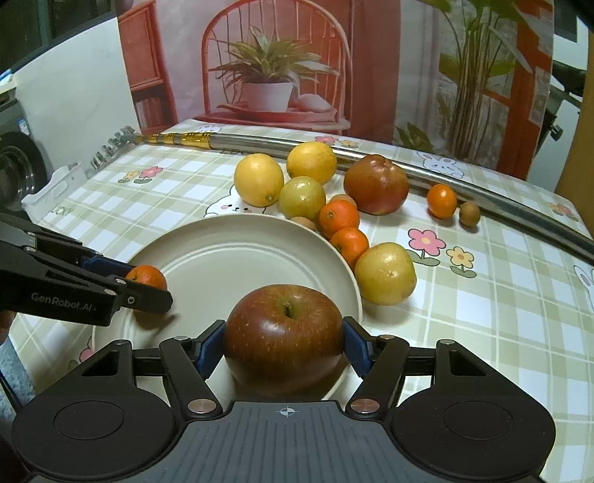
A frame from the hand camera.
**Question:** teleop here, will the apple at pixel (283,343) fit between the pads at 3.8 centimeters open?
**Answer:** no

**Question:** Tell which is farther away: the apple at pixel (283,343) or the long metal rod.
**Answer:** The long metal rod.

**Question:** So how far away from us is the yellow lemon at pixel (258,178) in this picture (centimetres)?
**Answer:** Looks like 27.6 centimeters.

